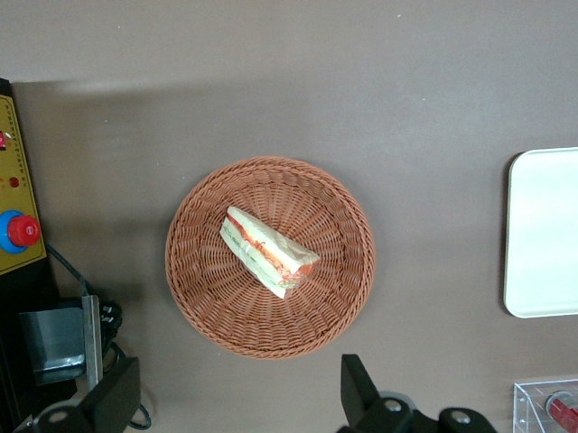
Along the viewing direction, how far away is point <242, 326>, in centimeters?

54 cm.

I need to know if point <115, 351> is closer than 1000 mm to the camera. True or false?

True.

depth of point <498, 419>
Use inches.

24 in.

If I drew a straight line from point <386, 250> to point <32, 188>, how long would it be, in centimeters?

54 cm.

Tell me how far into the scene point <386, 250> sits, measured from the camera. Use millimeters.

545 mm.

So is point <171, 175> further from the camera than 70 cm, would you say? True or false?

False.

